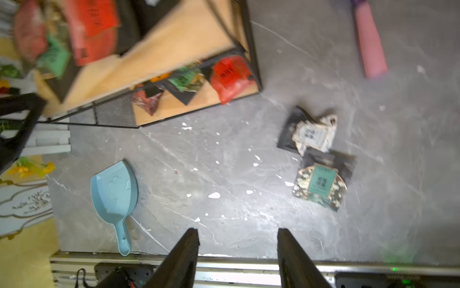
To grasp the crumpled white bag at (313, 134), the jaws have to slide right.
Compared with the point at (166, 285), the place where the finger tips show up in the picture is higher.
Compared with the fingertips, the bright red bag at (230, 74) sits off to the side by 1 centimeter to the left.
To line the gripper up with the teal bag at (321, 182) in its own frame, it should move 15 centimeters to the right and 9 centimeters down.
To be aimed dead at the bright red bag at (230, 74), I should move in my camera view up.
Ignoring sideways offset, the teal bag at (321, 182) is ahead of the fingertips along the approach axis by 16 centimeters.
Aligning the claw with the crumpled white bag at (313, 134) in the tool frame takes 13 centimeters to the right and 2 centimeters down.
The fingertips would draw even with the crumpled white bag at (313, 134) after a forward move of 19 centimeters.
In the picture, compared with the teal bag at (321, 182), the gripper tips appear lower.
